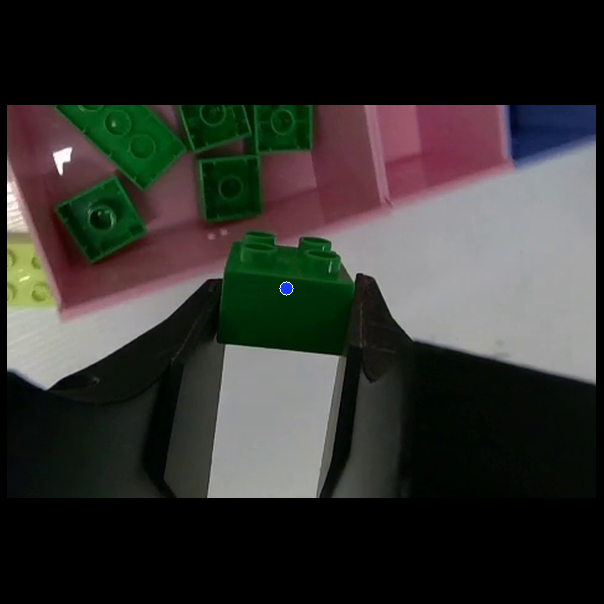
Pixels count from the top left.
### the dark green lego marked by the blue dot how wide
31 millimetres

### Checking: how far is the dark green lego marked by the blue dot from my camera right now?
115 millimetres

